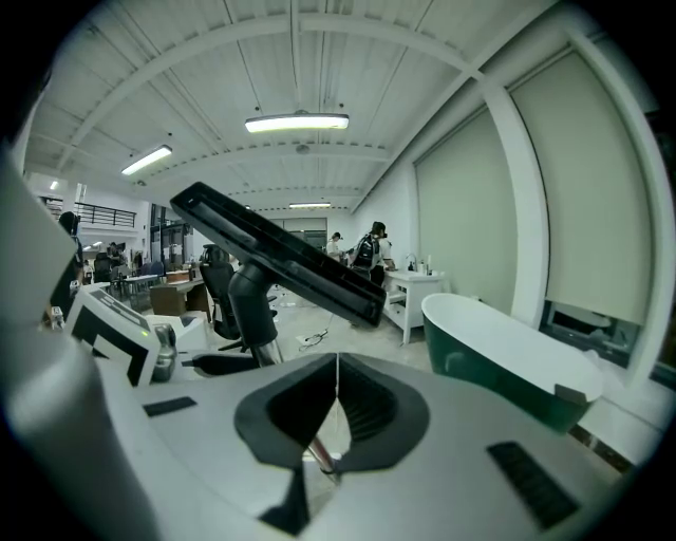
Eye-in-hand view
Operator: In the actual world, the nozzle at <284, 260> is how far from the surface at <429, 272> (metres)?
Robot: about 1.852 m
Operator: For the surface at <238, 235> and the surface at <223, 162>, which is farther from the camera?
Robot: the surface at <223, 162>
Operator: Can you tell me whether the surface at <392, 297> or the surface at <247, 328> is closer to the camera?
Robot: the surface at <247, 328>
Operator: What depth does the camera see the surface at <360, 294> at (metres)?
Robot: about 0.169 m
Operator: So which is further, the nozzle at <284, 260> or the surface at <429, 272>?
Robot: the surface at <429, 272>
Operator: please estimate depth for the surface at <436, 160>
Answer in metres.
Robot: about 1.747 m
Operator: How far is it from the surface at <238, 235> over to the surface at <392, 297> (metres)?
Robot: about 1.728 m
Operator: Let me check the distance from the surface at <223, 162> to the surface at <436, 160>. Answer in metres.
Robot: about 3.335 m
